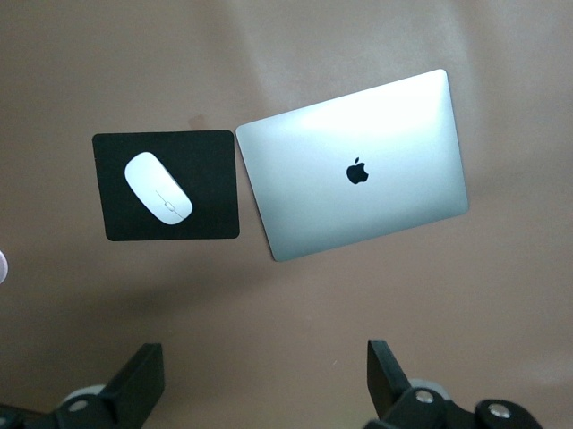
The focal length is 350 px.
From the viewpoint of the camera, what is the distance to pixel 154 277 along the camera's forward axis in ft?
1.79

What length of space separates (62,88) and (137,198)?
0.18 meters

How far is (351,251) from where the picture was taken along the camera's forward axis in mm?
536

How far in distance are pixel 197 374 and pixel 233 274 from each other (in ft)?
0.64

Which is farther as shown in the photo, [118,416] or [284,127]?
[284,127]

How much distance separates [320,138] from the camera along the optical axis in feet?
1.62

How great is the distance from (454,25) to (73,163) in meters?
0.57

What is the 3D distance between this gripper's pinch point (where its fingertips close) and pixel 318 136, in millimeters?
378

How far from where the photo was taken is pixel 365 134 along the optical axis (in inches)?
19.43

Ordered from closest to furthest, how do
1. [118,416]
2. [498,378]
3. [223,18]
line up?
[118,416], [223,18], [498,378]

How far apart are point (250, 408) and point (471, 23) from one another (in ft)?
2.25

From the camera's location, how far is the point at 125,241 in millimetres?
533

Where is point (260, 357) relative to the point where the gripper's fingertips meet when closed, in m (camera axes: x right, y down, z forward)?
(-0.037, 0.171, 0.414)

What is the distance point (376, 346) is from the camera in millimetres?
140

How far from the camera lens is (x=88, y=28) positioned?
18.31 inches

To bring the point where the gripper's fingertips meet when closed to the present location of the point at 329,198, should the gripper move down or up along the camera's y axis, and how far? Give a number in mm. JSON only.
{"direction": "up", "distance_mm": 91}

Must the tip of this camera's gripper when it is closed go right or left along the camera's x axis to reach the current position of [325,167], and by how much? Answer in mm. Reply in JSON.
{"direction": "right", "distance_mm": 63}

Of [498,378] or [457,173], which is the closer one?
[457,173]

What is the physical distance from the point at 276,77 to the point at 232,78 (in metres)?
0.06

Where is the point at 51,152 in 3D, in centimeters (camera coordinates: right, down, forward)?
(-34.8, -9.7, 50.2)

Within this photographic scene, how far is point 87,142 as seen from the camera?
1.638ft

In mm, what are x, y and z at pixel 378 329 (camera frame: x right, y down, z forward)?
(145, 182, 566)

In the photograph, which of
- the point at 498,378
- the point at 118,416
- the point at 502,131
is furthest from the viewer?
the point at 498,378

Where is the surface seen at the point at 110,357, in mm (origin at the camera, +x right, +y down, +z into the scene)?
(-301, 235, 579)

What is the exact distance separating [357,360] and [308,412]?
0.13 metres

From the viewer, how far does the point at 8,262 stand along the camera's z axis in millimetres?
541

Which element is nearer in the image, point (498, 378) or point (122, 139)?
point (122, 139)
